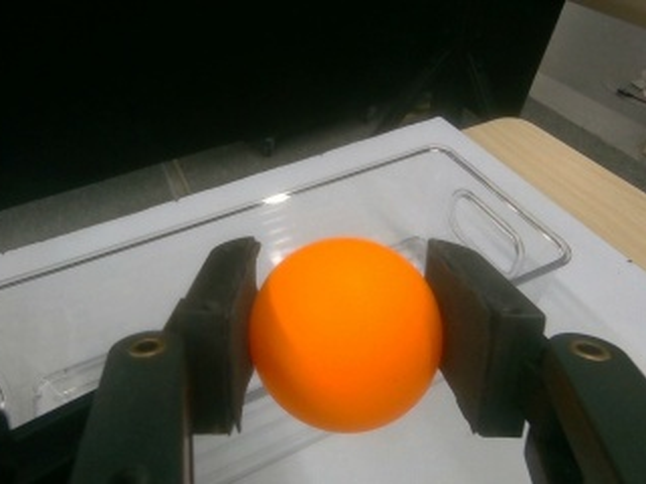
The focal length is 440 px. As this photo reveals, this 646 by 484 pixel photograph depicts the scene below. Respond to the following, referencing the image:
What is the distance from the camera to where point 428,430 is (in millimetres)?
215

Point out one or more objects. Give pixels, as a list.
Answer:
- orange ball (342, 331)
- clear tray (126, 293)

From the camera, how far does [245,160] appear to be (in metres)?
1.41

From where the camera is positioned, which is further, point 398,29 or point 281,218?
point 398,29

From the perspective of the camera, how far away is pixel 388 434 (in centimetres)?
21.3

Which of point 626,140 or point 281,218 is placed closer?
point 281,218

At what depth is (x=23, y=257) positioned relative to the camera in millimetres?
290

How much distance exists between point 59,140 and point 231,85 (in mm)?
377

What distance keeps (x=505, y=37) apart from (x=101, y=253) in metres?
1.26

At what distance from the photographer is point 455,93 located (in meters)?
1.35

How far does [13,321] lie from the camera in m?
0.20

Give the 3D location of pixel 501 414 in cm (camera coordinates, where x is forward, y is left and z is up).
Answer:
(7.4, -3.0, -2.9)

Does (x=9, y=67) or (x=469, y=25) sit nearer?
(x=9, y=67)

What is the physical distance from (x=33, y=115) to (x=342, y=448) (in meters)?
0.87

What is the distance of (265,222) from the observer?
0.23m

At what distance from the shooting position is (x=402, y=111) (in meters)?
1.36

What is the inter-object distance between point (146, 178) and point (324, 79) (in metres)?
0.64

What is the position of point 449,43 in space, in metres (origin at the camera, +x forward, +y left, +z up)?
(1.221, -0.345, 0.547)
